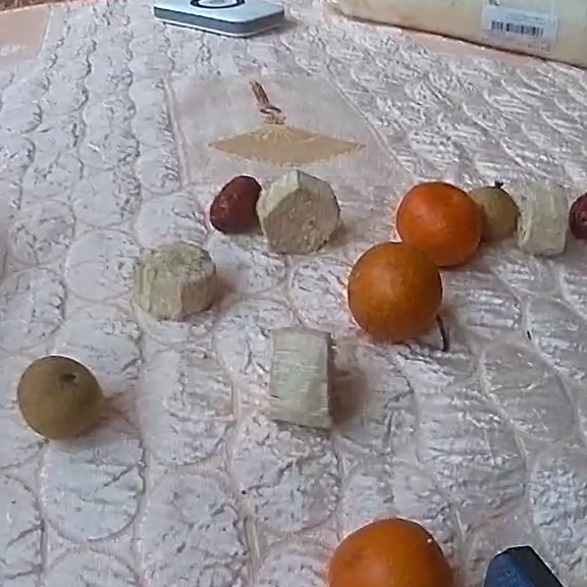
<question>Which way would a fan aimed from the dark red date at (x=235, y=205) at the brown round fruit at (x=58, y=395) push the air, right or left as seen by the camera?</question>
<answer>left</answer>
<question>If this photo were turned upside down, which would then appear higher in it: the brown round fruit at (x=58, y=395) or the dark red date at (x=235, y=205)?</question>
<answer>the brown round fruit</answer>
<question>Moving your eyes downward from the top of the picture, which do you hit first: the dark red date at (x=235, y=205) or the brown round fruit at (x=58, y=395)?</question>
<answer>the dark red date</answer>
<question>With a barrier placed midway between the brown round fruit at (x=58, y=395) and the dark red date at (x=235, y=205), which side of it in the image, right or left, would the arm reach to grab the dark red date at (x=235, y=205)?</question>
<answer>right</answer>
